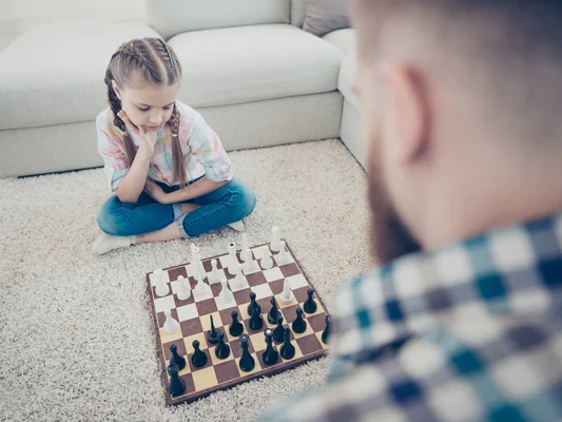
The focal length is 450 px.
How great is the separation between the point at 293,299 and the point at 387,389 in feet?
3.51

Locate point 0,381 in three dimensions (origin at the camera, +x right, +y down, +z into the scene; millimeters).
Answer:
(-777, 472, 1230)

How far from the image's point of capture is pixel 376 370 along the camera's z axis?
1.18ft

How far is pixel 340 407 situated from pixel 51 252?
158 centimetres

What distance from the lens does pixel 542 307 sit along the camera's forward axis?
0.32 meters

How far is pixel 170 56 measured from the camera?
1.37m

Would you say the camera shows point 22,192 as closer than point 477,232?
No

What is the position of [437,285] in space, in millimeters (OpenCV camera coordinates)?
(129, 61, 371)

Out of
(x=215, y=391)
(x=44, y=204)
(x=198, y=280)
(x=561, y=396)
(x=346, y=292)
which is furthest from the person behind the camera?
(x=44, y=204)

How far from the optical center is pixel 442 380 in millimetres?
324

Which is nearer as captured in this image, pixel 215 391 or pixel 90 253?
pixel 215 391

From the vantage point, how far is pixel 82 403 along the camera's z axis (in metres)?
1.17

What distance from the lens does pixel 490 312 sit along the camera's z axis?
34 cm

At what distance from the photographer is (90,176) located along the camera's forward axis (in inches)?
81.0

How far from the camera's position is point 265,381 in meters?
1.20

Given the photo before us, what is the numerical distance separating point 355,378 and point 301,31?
7.34 ft

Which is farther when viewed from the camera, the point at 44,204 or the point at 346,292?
the point at 44,204

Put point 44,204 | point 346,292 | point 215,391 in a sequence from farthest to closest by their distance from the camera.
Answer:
1. point 44,204
2. point 215,391
3. point 346,292

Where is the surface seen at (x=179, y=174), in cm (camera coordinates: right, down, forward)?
(-37, -13, 164)

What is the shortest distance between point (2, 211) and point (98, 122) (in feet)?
2.39

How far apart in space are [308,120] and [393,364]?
1972 millimetres

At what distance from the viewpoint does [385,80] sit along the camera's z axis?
39 cm

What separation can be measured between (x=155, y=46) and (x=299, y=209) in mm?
834
